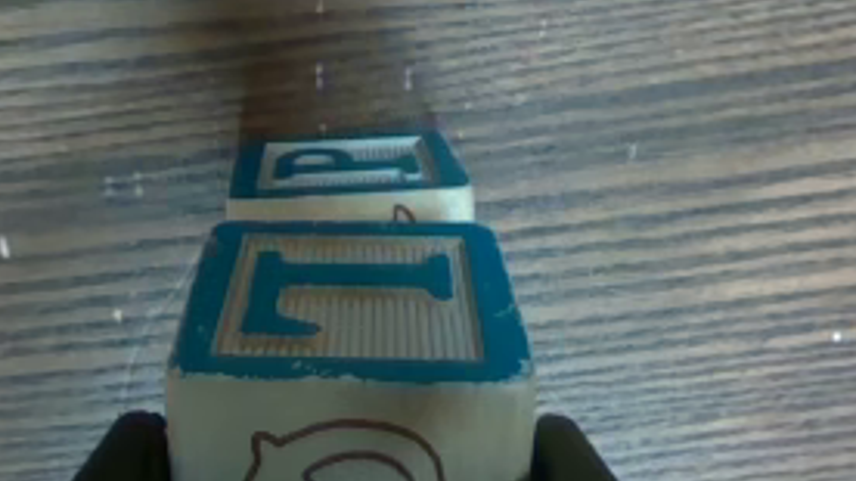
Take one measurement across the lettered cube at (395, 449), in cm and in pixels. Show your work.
Real span ~ 2.9 cm
Opposite edges: (172, 449), (528, 449)
Span in the image = 528 - 172 = 356 px
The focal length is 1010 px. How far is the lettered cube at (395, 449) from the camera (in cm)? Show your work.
Distance = focal length * real span / span in the image = 1010 * 2.9 / 356 = 8.2 cm
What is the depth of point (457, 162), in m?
0.150
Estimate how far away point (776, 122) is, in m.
0.150
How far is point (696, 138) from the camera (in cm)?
15.0
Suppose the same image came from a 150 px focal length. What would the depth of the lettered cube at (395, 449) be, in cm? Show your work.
Distance = focal length * real span / span in the image = 150 * 2.9 / 356 = 1.2 cm
